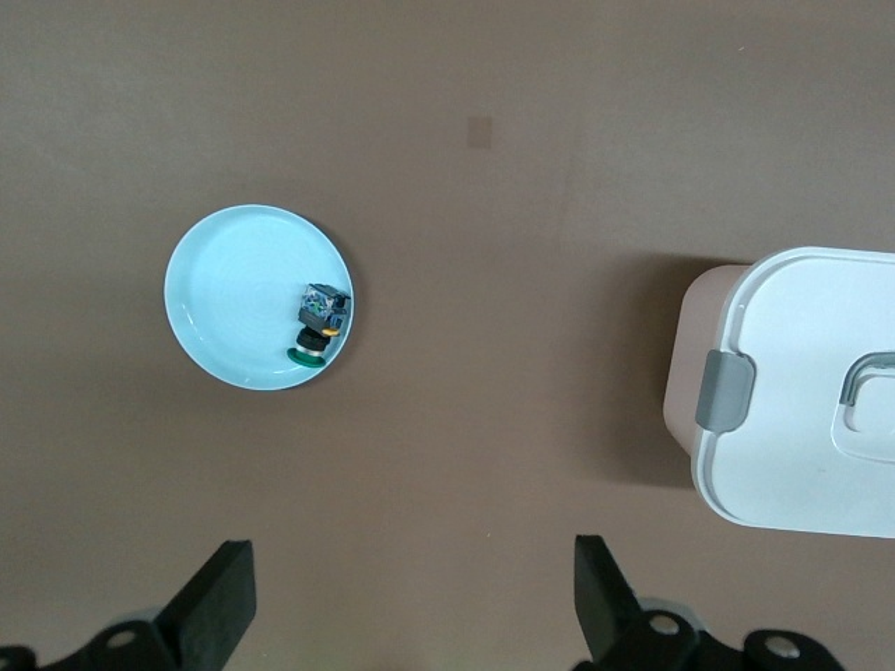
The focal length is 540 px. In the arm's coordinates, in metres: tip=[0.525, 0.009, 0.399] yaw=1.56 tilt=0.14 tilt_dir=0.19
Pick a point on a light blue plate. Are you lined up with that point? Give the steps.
Light blue plate: pixel (241, 269)
Where the gripper would land: (430, 314)
Offset right in the picture: about -0.190 m
Offset up in the picture: about 0.050 m
Picture right, in the arm's axes = (cos(yaw), sin(yaw)) = (cos(1.56), sin(1.56)) = (0.011, 1.000)
Picture up, in the arm's axes = (-sin(yaw), cos(yaw)) = (-1.000, 0.011)
Move = offset right * picture right + offset up * picture up = -0.190 * (0.011, 1.000) + 0.050 * (-1.000, 0.011) = (-0.052, -0.189) m
Target = tip + move = (0.525, 0.009) + (-0.052, -0.189) = (0.473, -0.180) m
Length of the move = sqrt((-0.052)^2 + (-0.189)^2) = 0.196 m
Lined up (within 0.02 m)? 0.196 >= 0.02, so no
